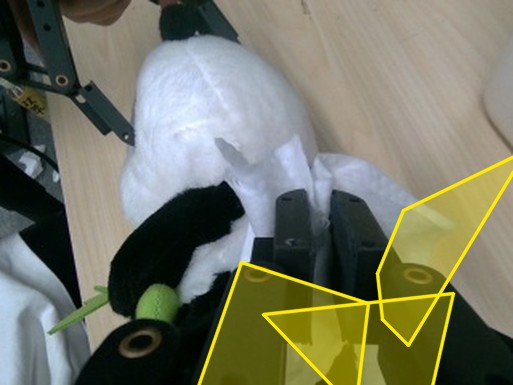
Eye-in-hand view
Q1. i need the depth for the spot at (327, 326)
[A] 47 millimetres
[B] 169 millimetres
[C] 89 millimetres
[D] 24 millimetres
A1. C

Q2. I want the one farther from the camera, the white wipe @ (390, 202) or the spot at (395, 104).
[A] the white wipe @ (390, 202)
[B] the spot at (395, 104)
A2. B

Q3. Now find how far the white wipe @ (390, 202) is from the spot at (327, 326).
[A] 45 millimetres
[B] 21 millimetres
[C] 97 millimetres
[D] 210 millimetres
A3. A

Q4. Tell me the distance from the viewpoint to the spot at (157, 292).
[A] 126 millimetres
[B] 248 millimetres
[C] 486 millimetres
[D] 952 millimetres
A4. A

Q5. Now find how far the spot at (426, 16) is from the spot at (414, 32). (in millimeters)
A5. 20 millimetres

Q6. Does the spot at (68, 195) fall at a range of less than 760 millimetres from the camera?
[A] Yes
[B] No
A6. A

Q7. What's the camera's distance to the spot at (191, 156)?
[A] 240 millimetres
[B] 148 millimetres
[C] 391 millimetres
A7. B

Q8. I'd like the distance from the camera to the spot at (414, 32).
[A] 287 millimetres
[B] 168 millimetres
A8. A

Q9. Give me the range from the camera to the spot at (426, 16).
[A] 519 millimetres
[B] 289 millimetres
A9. B

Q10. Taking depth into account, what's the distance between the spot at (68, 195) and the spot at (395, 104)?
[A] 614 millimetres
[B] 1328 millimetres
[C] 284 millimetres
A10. C

